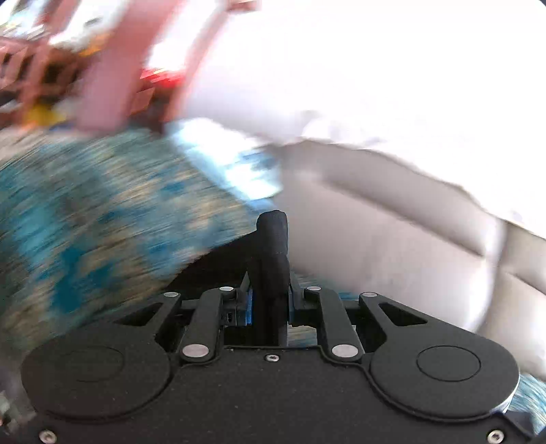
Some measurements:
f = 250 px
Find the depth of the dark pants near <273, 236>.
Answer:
16.6 centimeters.
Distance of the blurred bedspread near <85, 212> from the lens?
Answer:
21.9 centimeters.
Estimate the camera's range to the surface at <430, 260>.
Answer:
51.6 centimeters.
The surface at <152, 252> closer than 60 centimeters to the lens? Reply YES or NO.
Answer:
YES.
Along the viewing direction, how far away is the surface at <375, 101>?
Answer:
78.2 centimeters.
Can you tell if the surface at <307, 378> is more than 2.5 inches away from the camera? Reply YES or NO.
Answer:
NO.
